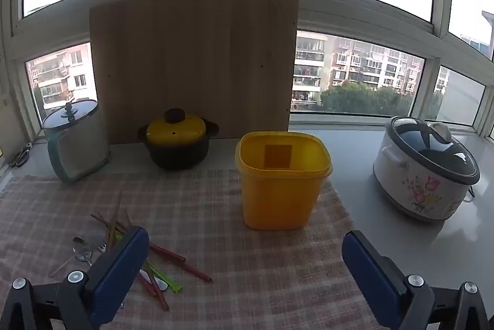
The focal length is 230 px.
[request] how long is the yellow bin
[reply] 17.2 cm
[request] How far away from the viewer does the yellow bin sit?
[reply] 43.4 cm
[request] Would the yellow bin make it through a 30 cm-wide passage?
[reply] Yes
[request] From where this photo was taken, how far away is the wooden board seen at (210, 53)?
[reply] 53.9 cm
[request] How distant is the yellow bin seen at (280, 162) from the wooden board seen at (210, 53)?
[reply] 32.9 cm
